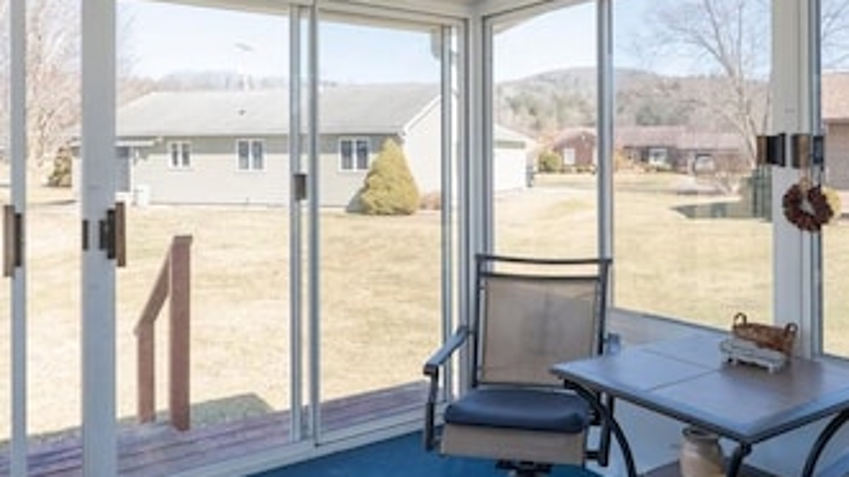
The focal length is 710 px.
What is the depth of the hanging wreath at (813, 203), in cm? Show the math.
Edge pixels: (781, 206), (838, 206)
True size ≈ 20.3 cm
Size in pixels = 838 - 781 = 57 px
Depth = focal length * true size / size in pixels = 710 * 20.3 / 57 = 252.9 cm
